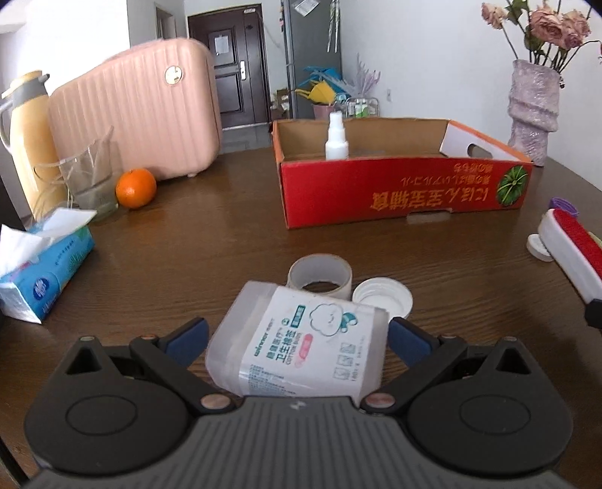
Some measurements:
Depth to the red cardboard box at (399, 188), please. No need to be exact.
26 centimeters from the camera.
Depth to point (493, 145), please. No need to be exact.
33 centimeters from the camera.
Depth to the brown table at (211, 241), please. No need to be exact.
28 centimeters from the camera.
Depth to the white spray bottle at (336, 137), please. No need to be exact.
31 centimeters from the camera.
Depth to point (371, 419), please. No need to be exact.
5 centimeters from the camera.
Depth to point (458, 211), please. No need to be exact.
29 centimeters from the camera.
